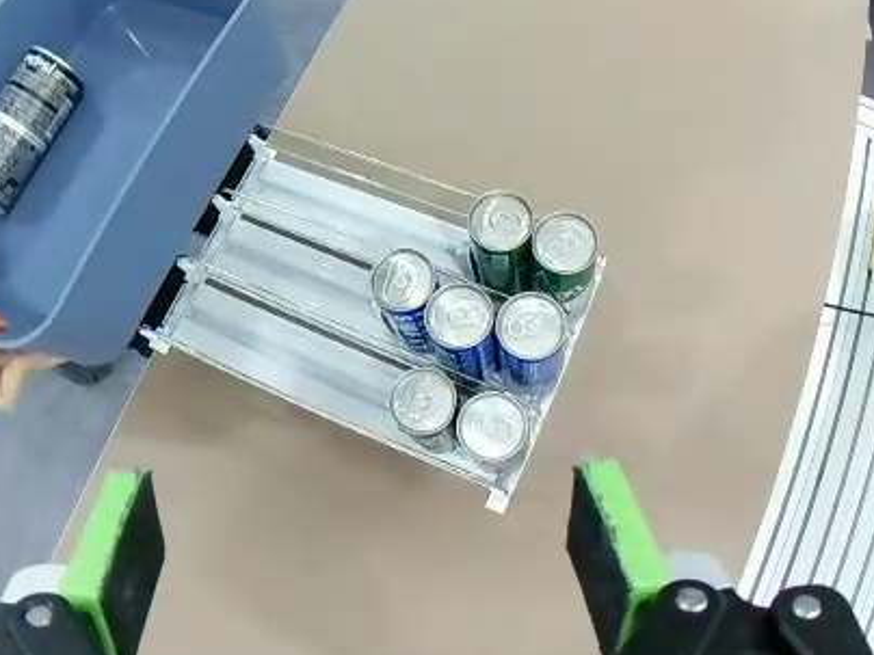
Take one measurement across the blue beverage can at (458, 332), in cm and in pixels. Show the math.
Real size ~ 4.6 cm
Endpoints: (430, 334), (492, 331)
Size in the image = sqrt((492 - 430)**2 + (334 - 331)**2) = 62 px
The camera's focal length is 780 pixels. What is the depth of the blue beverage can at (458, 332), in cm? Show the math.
Distance from the camera = focal length * real size / size in the image = 780 * 4.6 / 62 = 57.9 cm
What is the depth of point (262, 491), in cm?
68.6
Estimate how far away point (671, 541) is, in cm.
60.1
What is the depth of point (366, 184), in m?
0.786
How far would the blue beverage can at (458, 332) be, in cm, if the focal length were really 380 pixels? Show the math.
Distance from the camera = focal length * real size / size in the image = 380 * 4.6 / 62 = 28.2 cm
